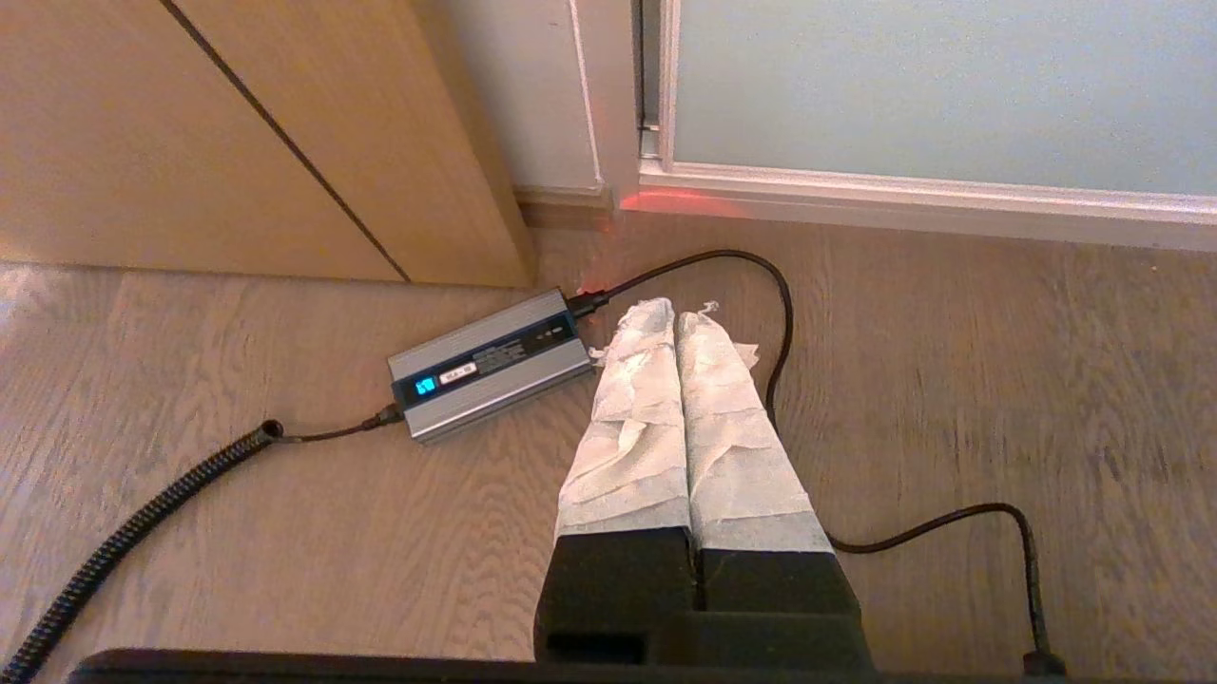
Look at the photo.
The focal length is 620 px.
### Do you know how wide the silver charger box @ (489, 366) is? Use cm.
That'd be about 10.7 cm.

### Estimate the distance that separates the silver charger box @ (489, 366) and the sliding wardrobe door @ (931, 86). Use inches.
~21.4 in

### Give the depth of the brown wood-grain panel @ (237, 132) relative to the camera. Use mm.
521 mm or so.

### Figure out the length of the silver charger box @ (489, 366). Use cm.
Estimated 22.3 cm.

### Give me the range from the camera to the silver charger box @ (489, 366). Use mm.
Approximately 717 mm.

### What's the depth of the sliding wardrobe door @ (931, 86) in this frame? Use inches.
Around 23.7 in.

